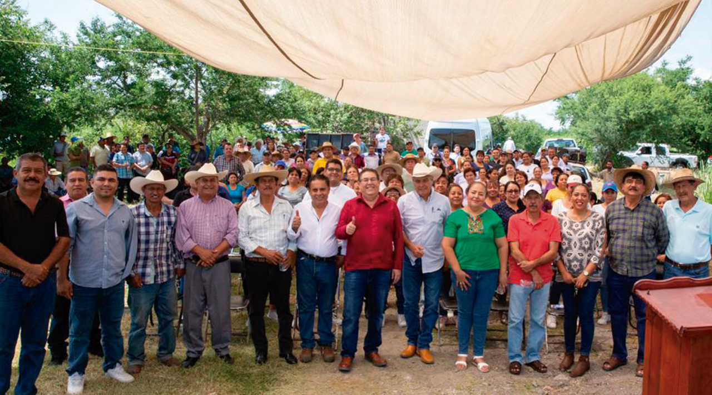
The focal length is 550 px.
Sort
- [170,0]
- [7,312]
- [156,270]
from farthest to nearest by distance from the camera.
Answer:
[156,270]
[7,312]
[170,0]

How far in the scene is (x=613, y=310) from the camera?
17.7ft

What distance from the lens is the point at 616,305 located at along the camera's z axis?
5.39 meters

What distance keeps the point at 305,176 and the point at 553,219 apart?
4.49 m

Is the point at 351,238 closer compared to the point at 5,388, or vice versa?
the point at 5,388

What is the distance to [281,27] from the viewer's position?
2672 millimetres

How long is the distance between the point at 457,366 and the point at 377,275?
1.22 meters

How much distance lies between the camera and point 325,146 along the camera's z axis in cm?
1123

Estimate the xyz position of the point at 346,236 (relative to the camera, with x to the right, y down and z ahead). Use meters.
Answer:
(-0.09, 0.38, 5.34)

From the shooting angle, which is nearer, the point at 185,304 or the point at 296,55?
the point at 296,55

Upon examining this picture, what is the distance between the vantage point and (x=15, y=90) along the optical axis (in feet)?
62.5

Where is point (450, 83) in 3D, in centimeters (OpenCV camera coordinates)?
(69, -83, 402)

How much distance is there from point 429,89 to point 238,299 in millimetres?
3276

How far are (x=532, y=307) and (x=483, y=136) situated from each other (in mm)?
14072

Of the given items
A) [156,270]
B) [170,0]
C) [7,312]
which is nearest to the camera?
[170,0]

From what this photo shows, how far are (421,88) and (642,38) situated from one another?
1.50 meters

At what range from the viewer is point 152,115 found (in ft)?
74.3

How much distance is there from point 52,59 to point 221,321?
784 inches

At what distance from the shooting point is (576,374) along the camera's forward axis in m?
5.34

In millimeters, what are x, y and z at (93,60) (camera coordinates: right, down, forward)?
(-10623, -5531, 22359)

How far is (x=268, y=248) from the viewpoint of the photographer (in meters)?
5.41

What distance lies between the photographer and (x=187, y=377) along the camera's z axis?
509 centimetres
